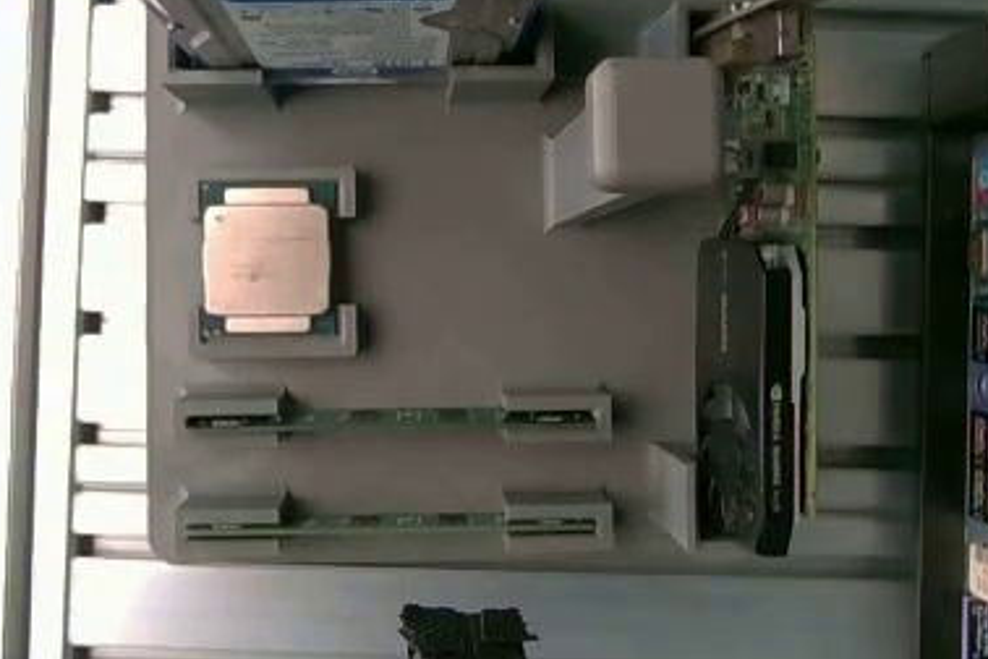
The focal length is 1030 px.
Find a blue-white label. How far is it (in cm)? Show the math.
Position in the image: (351, 30)
Endpoints: (239, 31), (448, 31)
Apparent size = 448 − 239 = 209 px
Physical size ≈ 5.8 cm
Distance = focal length × physical size / apparent size = 1030 × 5.8 / 209 = 28.6 cm
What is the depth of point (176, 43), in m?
0.327
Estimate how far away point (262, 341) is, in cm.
35.2
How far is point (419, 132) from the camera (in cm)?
36.5
